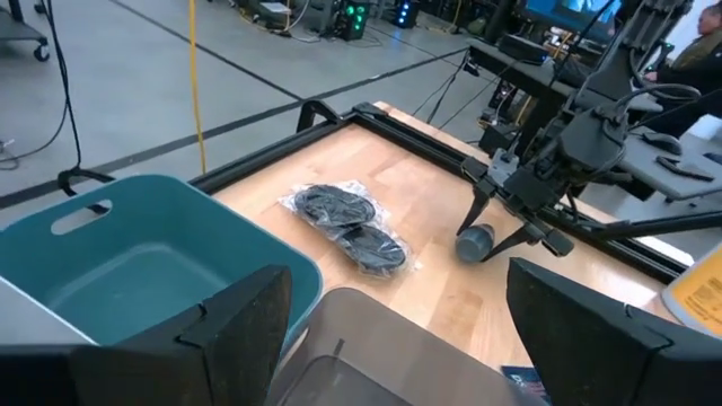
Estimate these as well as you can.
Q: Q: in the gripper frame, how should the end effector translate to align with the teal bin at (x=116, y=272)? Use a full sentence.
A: The sideways and vertical offset from the gripper's axis to the teal bin at (x=116, y=272) is 234mm left and 112mm down.
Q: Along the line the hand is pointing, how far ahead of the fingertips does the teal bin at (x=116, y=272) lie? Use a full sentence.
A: Moving straight along its axis, the tool tip reaches the level of the teal bin at (x=116, y=272) after 189mm.
